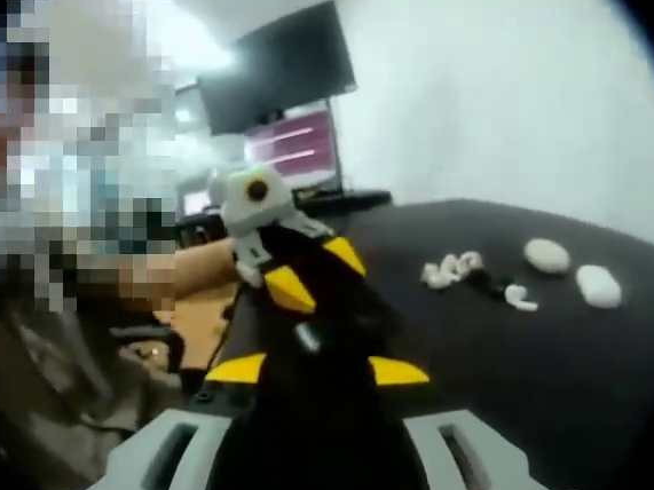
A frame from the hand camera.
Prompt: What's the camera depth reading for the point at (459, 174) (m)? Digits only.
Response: 0.773

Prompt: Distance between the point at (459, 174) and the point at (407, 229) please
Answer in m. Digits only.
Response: 0.528

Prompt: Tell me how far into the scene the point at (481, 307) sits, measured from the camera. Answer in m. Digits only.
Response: 0.160

